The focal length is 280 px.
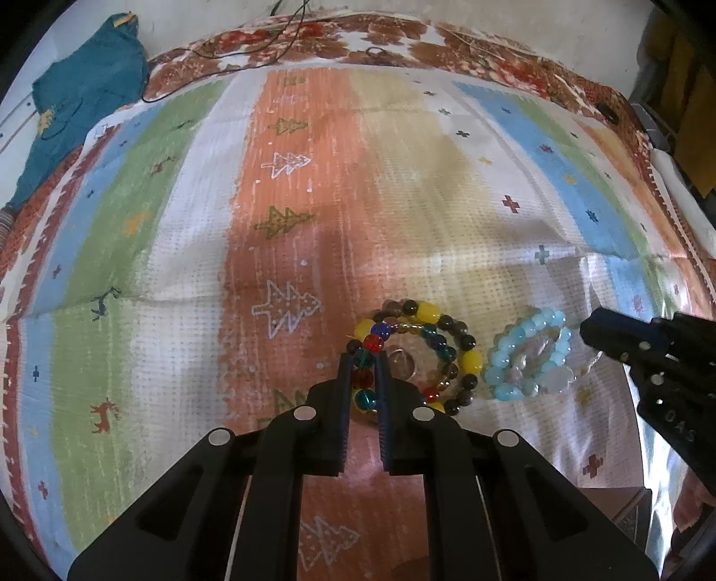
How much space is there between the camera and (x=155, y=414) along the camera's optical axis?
0.373 ft

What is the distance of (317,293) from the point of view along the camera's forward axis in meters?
0.16

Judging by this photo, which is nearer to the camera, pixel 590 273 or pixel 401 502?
pixel 401 502

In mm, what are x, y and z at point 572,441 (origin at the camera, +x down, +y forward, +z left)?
(99, 125, -141)

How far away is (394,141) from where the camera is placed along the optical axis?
23.5cm

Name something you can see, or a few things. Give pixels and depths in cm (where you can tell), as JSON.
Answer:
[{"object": "teal garment", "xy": [80, 98]}, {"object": "small ring", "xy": [401, 362]}, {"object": "striped cloth", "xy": [402, 188], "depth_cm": 20.4}, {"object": "thin dark cord", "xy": [217, 56]}, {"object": "multicoloured bead bracelet", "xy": [452, 352]}]

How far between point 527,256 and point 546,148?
243 mm

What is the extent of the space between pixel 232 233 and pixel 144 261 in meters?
0.07

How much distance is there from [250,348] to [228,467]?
0.10 meters

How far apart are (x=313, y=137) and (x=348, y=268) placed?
0.15 metres

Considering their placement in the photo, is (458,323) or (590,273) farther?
(590,273)

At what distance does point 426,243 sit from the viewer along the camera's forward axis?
0.589ft

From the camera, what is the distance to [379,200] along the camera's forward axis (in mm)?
196

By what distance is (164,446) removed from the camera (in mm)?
106

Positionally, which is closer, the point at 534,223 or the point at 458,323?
the point at 458,323

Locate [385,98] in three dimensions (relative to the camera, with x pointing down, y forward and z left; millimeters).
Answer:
(-249, 282, -28)

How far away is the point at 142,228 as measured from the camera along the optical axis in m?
0.17

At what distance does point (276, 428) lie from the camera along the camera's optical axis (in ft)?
0.22
